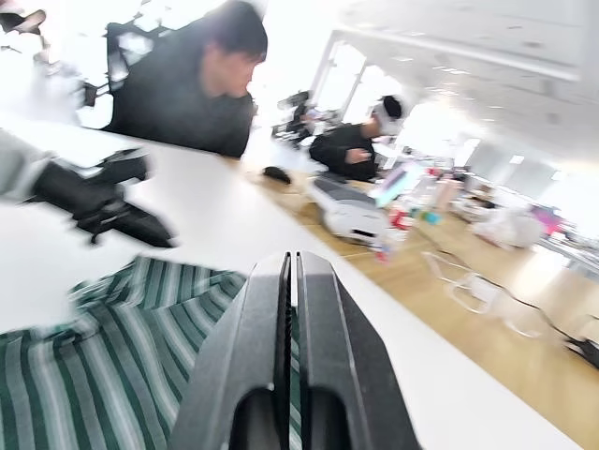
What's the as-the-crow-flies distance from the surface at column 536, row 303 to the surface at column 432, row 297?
43.3 cm.
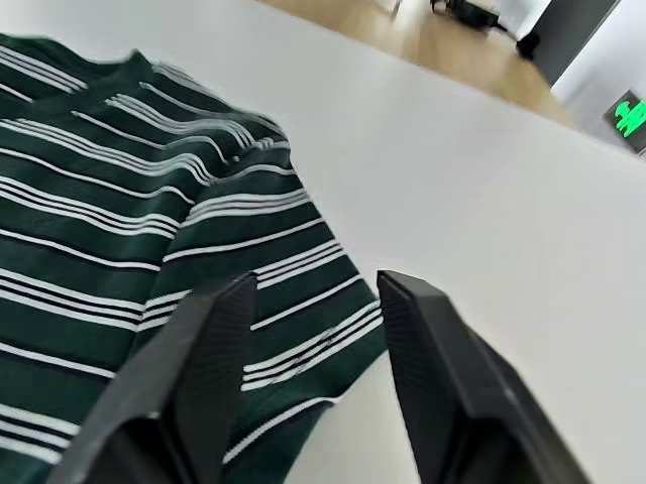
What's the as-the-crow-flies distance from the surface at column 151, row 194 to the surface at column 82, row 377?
8.4 cm.
